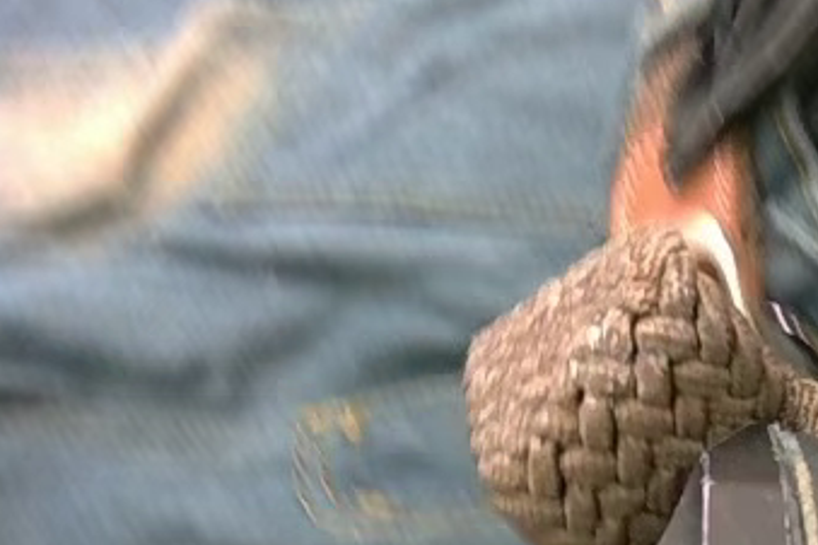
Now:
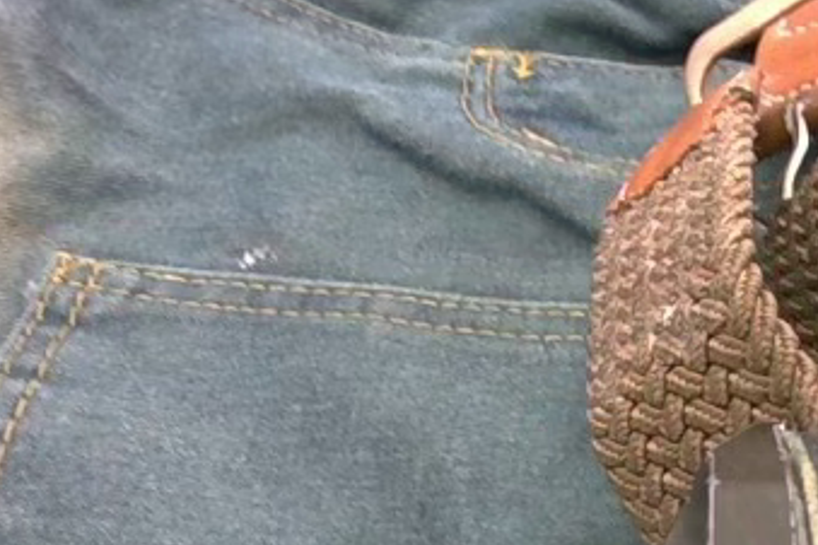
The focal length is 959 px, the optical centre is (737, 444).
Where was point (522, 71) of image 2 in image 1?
[349, 422]
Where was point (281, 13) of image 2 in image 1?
[126, 443]
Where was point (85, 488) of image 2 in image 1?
out of view
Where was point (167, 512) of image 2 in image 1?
out of view
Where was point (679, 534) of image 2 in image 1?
on the gripper
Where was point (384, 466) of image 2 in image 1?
out of view
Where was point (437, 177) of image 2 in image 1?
out of view
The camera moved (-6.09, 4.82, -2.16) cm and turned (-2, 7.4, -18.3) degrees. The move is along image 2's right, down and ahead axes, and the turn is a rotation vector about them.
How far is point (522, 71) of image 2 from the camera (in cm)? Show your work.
Match in image 1: (349, 422)
Lens distortion: small
Without the rotation = (349, 422) rotated by (2, -7.4, 18.3) degrees = (231, 237)
Shift in x = 231 - 522 = -291 px
Pixels from centre = 231 - 737 = -506 px
Depth = (focal length * move right - pixels from centre * move ahead) / shift = (959 * (-6.09) - (-506) * (-2.16)) / (-291) = (-5840.31 - 1092.96) / (-291) = -6933.27 / (-291) = 23.8 cm
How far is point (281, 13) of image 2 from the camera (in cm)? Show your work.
Match in image 1: (126, 443)
Lens distortion: small
Without the rotation = (126, 443) rotated by (2, -7.4, 18.3) degrees = (-25, 176)
Shift in x = -25 - 281 = -306 px
Pixels from centre = -25 - 737 = -762 px
Depth = (focal length * move right - pixels from centre * move ahead) / shift = (959 * (-6.09) - (-762) * (-2.16)) / (-306) = (-5840.31 - 1645.92) / (-306) = -7486.23 / (-306) = 24.5 cm
